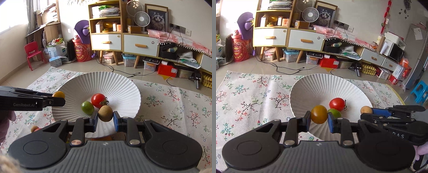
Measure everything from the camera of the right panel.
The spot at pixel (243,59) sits 0.884 meters from the camera.
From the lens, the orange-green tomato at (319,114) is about 0.142 meters away.
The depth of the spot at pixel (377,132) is 0.071 meters.
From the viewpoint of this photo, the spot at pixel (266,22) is 0.733 meters away.
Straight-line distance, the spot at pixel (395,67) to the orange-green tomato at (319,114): 1.956 meters.
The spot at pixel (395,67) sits 1.402 meters from the camera.
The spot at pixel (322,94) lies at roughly 0.267 meters from the camera.
